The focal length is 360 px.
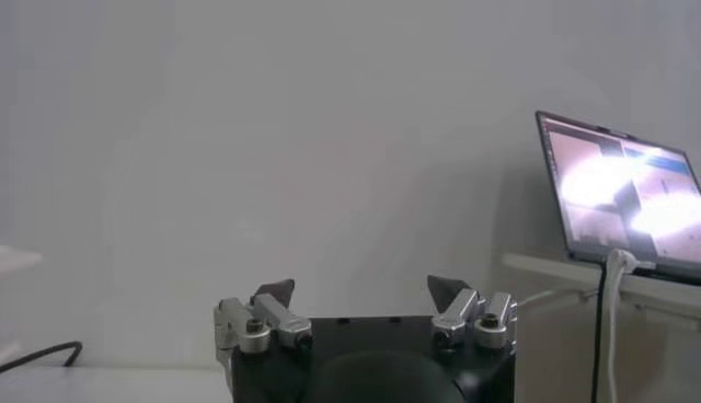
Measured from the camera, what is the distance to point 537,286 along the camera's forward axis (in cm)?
52.2

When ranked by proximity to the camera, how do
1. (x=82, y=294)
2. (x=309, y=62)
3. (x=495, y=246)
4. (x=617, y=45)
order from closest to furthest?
(x=82, y=294) < (x=309, y=62) < (x=495, y=246) < (x=617, y=45)

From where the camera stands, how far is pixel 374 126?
614mm

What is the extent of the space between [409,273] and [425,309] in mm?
71

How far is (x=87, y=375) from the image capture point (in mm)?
455

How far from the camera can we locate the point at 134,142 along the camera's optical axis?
0.512 m

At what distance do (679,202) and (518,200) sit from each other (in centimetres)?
28.4

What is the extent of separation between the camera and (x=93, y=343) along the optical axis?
1.587 feet

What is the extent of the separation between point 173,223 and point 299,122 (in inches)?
9.61

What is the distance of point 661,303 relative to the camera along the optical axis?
0.369m

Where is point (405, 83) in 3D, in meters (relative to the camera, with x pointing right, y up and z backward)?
(0.093, 0.217, -0.631)

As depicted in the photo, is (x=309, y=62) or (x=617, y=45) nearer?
(x=309, y=62)

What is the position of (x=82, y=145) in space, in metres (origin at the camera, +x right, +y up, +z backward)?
(-0.375, 0.087, -0.495)

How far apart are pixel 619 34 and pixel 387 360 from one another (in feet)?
3.202

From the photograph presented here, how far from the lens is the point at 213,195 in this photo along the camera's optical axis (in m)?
0.539

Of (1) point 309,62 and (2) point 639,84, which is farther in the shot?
(2) point 639,84

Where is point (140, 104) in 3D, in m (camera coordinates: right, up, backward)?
(-0.304, 0.148, -0.514)

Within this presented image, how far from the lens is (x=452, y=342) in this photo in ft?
0.478

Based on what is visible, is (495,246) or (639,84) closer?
(495,246)

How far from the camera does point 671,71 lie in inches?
33.02

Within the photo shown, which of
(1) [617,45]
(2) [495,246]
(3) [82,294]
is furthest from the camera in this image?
(1) [617,45]

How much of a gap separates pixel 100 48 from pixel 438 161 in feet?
1.795

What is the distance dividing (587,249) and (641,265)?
0.438 ft
